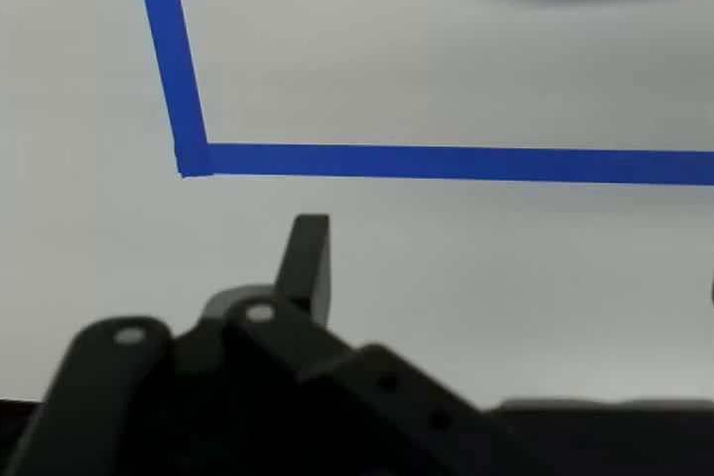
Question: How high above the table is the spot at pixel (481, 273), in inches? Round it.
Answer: 0 inches.

